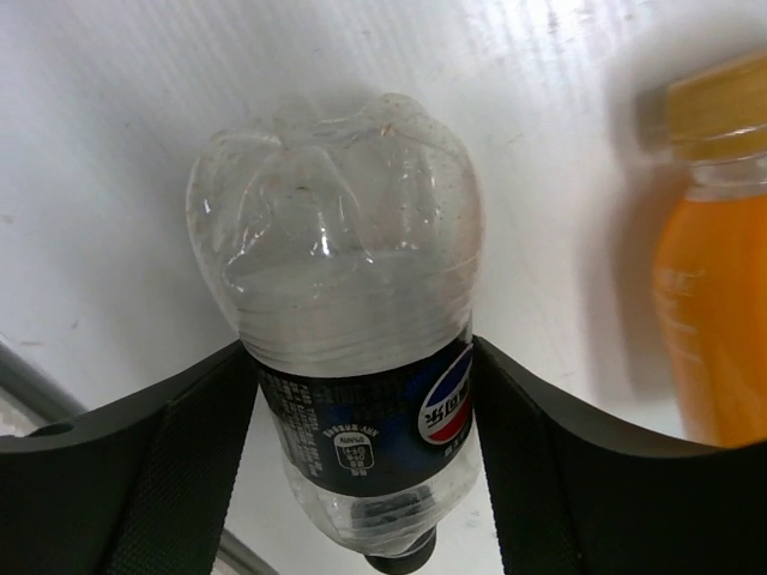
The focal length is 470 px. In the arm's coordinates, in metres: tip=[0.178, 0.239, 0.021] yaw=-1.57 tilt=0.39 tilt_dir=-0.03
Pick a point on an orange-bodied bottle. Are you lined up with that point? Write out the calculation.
Orange-bodied bottle: at (713, 276)
Spot straight below the gripper: (363, 346)
Error right in the picture ≈ 0.080 m
Error up in the picture ≈ 0.039 m
Picture right, in the arm's axes = (cos(yaw), sin(yaw)) = (cos(-1.57), sin(-1.57)) = (0.001, -1.000)
Picture up, in the arm's axes = (-sin(yaw), cos(yaw)) = (1.000, 0.001)
Move = error right * picture right + error up * picture up = 0.080 * (0.001, -1.000) + 0.039 * (1.000, 0.001) = (0.039, -0.080) m
Target = tip + move = (0.178, 0.239) + (0.039, -0.080) = (0.217, 0.159) m
Length of the move = sqrt(0.039^2 + (-0.080)^2) = 0.089 m
Lined up (within 0.02 m)? 0.089 >= 0.02, so no
